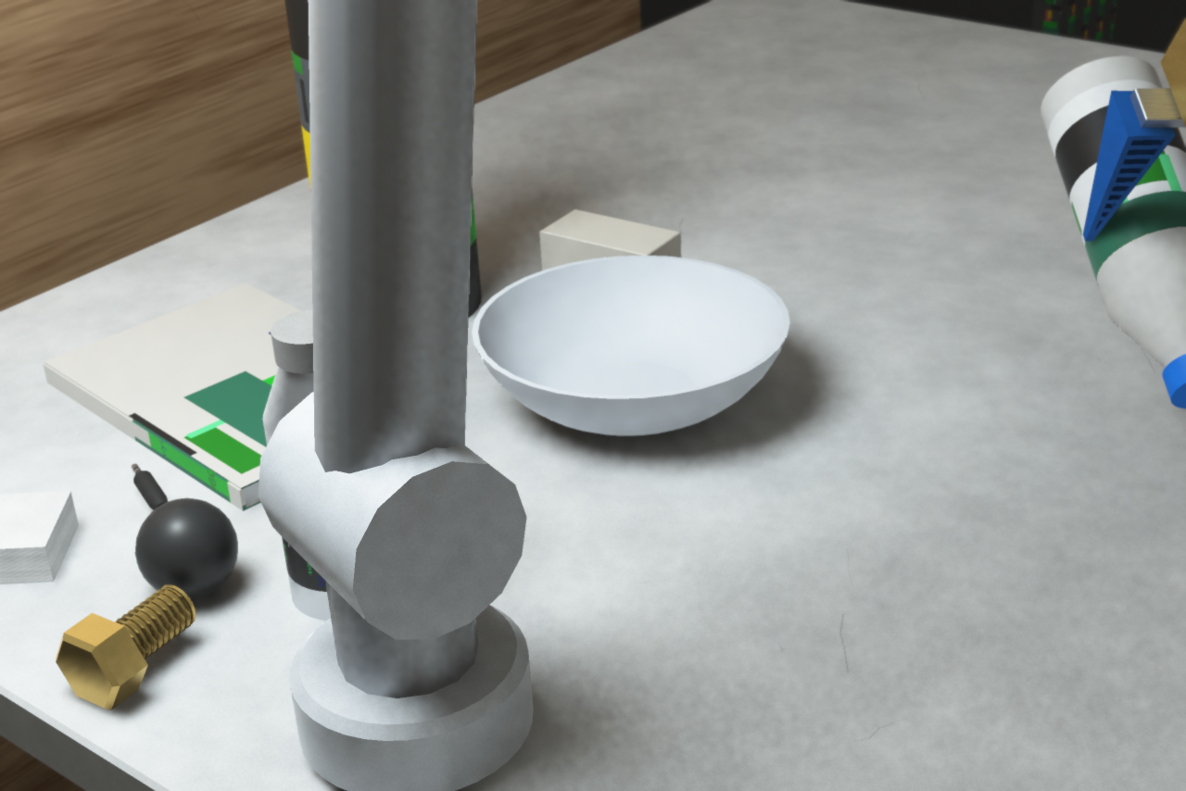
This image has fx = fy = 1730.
Prompt: The bowl located at (631, 342) is how far from the bolt located at (121, 646)?
Response: 34.0 centimetres

Prompt: Give me the range from the camera to the bowl located at (631, 342).
Response: 91.1 centimetres

Prompt: Which is the more faraway one, the bolt located at (121, 646) or the plug located at (148, 487)?
Response: the plug

Prompt: Judging by depth only, is pixel (103, 103) nearer to the viewer than the ball located at (186, 546)? (Y/N)
Response: N

Prompt: Give me the range from the camera to pixel (51, 281).
Response: 117.8 centimetres

Prompt: Please determine whether pixel (187, 60) is closer to the camera than pixel (318, 136). (Y/N)
Response: N

Prompt: Can you measure the ball located at (186, 546) to the plug located at (148, 487)?
Response: 10.0 centimetres

